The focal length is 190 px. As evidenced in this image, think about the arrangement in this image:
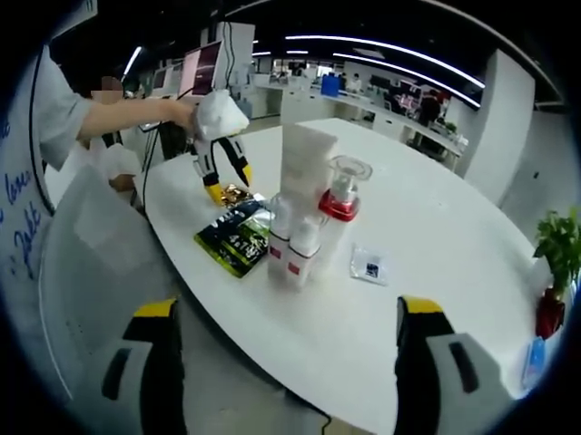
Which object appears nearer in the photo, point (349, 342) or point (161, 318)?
point (161, 318)

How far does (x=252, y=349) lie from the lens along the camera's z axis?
0.173m

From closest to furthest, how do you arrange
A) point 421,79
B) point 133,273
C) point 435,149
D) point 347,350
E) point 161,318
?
point 161,318 → point 347,350 → point 133,273 → point 435,149 → point 421,79

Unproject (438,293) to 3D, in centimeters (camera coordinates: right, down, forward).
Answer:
(25.9, 13.3, 23.5)

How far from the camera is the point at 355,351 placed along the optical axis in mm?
177

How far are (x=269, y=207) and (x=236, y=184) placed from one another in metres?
0.108

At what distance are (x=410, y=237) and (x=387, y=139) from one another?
0.791 metres

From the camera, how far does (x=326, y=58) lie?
376.2 centimetres

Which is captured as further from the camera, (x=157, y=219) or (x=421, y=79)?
(x=421, y=79)

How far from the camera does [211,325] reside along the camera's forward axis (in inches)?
7.57

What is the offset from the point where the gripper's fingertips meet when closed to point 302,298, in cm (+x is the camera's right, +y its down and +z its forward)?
(0.6, 5.1, 10.2)

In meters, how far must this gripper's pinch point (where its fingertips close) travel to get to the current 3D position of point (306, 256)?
0.059

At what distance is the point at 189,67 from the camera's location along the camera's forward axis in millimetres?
529

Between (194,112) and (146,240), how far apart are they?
231 millimetres

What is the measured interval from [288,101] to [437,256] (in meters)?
3.004

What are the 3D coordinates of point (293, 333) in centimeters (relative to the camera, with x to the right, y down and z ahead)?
(0.5, 13.8, 19.3)

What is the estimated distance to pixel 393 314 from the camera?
0.213 metres

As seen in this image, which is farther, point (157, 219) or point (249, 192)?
point (249, 192)

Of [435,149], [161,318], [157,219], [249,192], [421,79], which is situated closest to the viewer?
[161,318]

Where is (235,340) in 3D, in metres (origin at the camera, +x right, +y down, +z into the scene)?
(-0.061, 0.141, 0.178)

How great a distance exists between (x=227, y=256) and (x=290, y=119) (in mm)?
2969

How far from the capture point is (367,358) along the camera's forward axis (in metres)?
0.168

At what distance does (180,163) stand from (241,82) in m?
3.731

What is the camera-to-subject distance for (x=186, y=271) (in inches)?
9.28

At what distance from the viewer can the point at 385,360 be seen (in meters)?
0.164

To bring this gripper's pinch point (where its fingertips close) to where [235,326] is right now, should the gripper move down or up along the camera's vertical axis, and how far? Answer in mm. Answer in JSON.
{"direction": "down", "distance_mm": 74}

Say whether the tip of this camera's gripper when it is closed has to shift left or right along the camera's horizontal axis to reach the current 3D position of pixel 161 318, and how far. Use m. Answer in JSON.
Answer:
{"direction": "left", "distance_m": 0.077}
